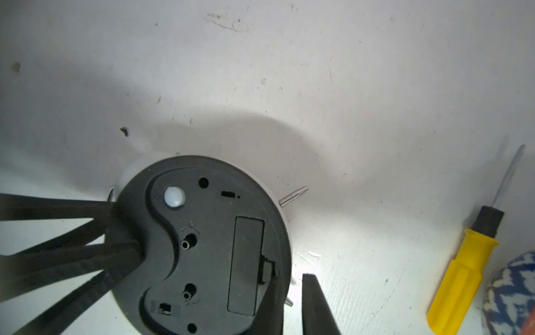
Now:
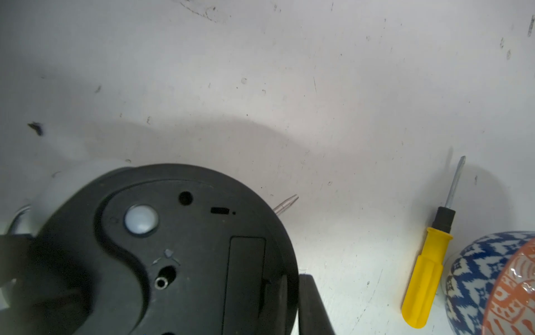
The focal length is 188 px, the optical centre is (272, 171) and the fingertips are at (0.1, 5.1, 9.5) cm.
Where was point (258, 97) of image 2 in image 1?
[275, 94]
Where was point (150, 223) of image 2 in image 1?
[180, 200]
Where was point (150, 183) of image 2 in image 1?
[179, 170]
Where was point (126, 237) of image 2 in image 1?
[165, 209]
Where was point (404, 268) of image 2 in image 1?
[433, 271]
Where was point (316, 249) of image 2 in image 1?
[329, 238]
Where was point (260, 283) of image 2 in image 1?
[259, 257]
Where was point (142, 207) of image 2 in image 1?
[174, 187]
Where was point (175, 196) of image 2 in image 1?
[196, 180]
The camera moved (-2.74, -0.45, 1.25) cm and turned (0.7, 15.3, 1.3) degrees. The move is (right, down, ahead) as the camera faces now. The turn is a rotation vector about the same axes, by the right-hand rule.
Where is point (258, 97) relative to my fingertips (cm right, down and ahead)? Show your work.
Match in image 1: (275, 94)
Lens distortion: small
With the camera's turn undone = (275, 94) rotated by (-0.7, -15.3, -1.3) degrees = (222, 95)
Shift in x = 222 − 258 = -36 px
Pixels from centre = 222 − 272 = -50 px
Depth = (focal length × move right − pixels from centre × move ahead) / shift = (188 × (-2.74) − (-50) × 1.25) / (-36) = (-515.12 − (-62.5)) / (-36) = -452.62 / (-36) = 12.6 cm
Right of the camera ≈ -1.0 cm
Down from the camera ≈ -4.6 cm
From the fingertips = (right, down, depth) − fingertips = (-1.0, -4.6, 12.6) − (0.1, 5.1, 9.5) = (-1.1, -9.7, 3.1) cm
Between the fingers? no
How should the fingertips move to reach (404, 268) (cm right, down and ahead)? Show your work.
Match in image 1: (433, 271)
Lens distortion: small
With the camera's turn undone = (433, 271) rotated by (-0.7, -15.3, -1.3) degrees = (363, 255)
Shift in x = 363 − 404 = -41 px
Pixels from centre = 363 − 272 = 91 px
Depth = (focal length × move right − pixels from centre × move ahead) / shift = (188 × (-2.74) − 91 × 1.25) / (-41) = (-515.12 − 113.75) / (-41) = -628.87 / (-41) = 15.3 cm
Right of the camera ≈ 10.8 cm
Down from the camera ≈ 7.4 cm
From the fingertips = (right, down, depth) − fingertips = (10.8, 7.4, 15.3) − (0.1, 5.1, 9.5) = (10.7, 2.3, 5.8) cm
Between the fingers? no
